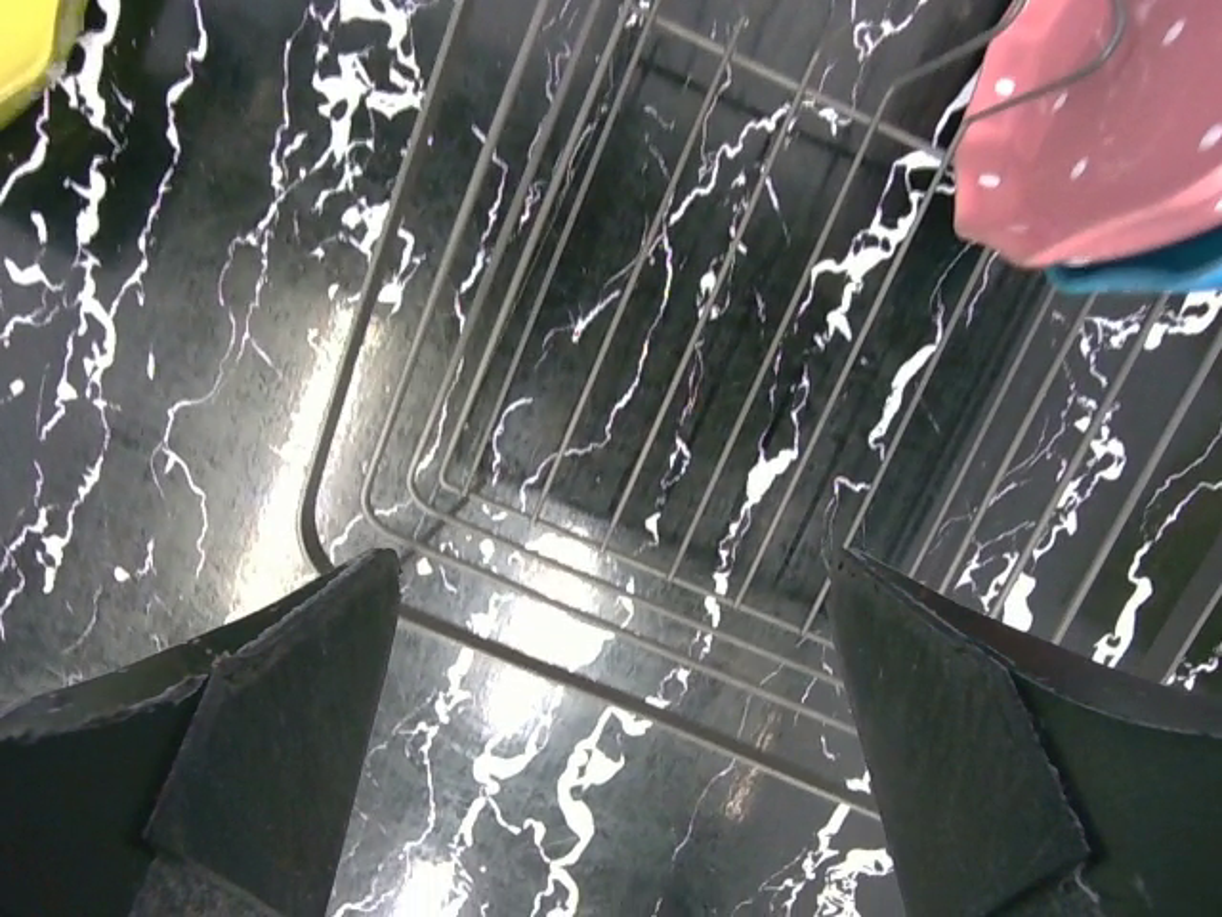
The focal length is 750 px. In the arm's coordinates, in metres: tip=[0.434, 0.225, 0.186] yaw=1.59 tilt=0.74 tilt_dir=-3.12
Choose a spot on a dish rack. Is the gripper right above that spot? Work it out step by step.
Dish rack: at (573, 384)
Where the gripper would land: (619, 458)
Gap right in the image ≈ -0.018 m
Gap up in the image ≈ 0.032 m
Image right, in the arm's axes = (cos(yaw), sin(yaw)) = (cos(1.59), sin(1.59)) = (-0.019, 1.000)
Image up, in the arm's axes = (-sin(yaw), cos(yaw)) = (-1.000, -0.019)
Move = gap right * image right + gap up * image up = -0.018 * (-0.019, 1.000) + 0.032 * (-1.000, -0.019) = (-0.032, -0.019) m
Goal = tip + move = (0.434, 0.225) + (-0.032, -0.019) = (0.402, 0.206) m
Length of the move = sqrt((-0.032)^2 + (-0.019)^2) = 0.037 m
Lined up (within 0.02 m)? 0.037 >= 0.02, so no
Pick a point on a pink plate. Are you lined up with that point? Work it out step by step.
Pink plate: at (1108, 134)
Where the gripper would land: (619, 458)
Gap right in the image ≈ 0.145 m
Gap up in the image ≈ 0.105 m
Image right, in the arm's axes = (cos(yaw), sin(yaw)) = (cos(1.59), sin(1.59)) = (-0.019, 1.000)
Image up, in the arm's axes = (-sin(yaw), cos(yaw)) = (-1.000, -0.019)
Move = gap right * image right + gap up * image up = 0.145 * (-0.019, 1.000) + 0.105 * (-1.000, -0.019) = (-0.108, 0.143) m
Goal = tip + move = (0.434, 0.225) + (-0.108, 0.143) = (0.326, 0.368) m
Length of the move = sqrt((-0.108)^2 + 0.143^2) = 0.179 m
Lined up (within 0.02 m)? 0.179 >= 0.02, so no
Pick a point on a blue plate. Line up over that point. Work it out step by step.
Blue plate: at (1146, 274)
Where the gripper would land: (619, 458)
Gap right in the image ≈ 0.141 m
Gap up in the image ≈ 0.062 m
Image right, in the arm's axes = (cos(yaw), sin(yaw)) = (cos(1.59), sin(1.59)) = (-0.019, 1.000)
Image up, in the arm's axes = (-sin(yaw), cos(yaw)) = (-1.000, -0.019)
Move = gap right * image right + gap up * image up = 0.141 * (-0.019, 1.000) + 0.062 * (-1.000, -0.019) = (-0.065, 0.140) m
Goal = tip + move = (0.434, 0.225) + (-0.065, 0.140) = (0.369, 0.365) m
Length of the move = sqrt((-0.065)^2 + 0.140^2) = 0.154 m
Lined up to begin with (within 0.02 m)? 0.154 >= 0.02, so no
